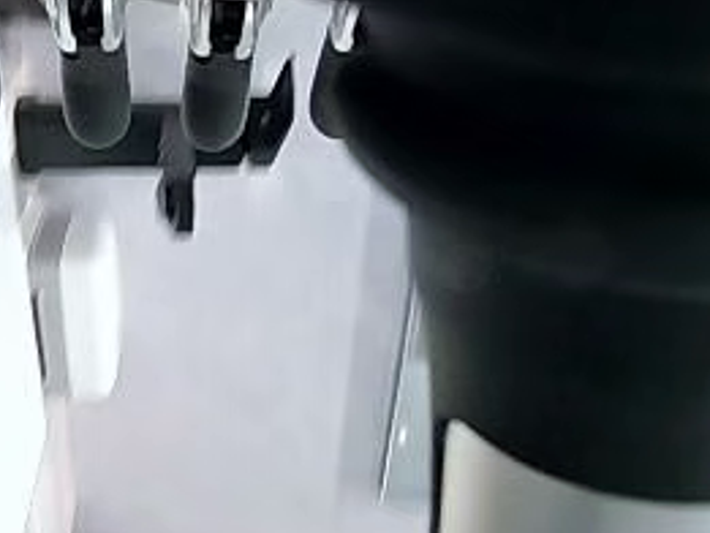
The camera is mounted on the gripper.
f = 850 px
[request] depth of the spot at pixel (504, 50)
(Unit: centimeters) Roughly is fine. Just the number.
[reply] 7
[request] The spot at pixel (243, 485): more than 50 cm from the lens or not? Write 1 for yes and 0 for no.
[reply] 1
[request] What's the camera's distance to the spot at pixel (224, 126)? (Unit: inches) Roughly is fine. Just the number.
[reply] 7
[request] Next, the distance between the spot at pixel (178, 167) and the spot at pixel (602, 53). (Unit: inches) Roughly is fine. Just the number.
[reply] 20
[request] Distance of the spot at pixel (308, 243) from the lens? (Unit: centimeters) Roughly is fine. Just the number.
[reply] 72
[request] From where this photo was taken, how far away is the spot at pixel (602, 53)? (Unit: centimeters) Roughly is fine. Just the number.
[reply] 6
